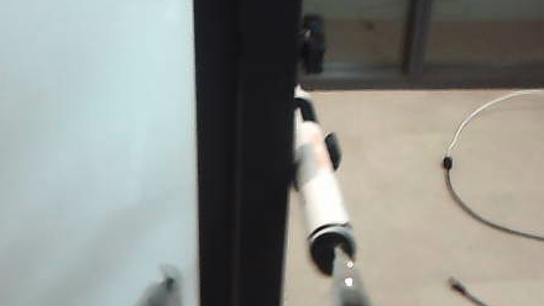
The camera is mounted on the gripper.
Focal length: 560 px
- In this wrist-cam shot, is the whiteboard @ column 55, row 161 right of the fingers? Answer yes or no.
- No.
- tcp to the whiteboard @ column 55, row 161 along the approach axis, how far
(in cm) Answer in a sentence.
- In the gripper's forward direction, the gap from the tips to the whiteboard @ column 55, row 161 measures 10.1 cm.
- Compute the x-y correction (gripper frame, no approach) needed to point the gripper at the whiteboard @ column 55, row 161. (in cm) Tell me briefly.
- Move 9.1 cm left and 6.0 cm down.
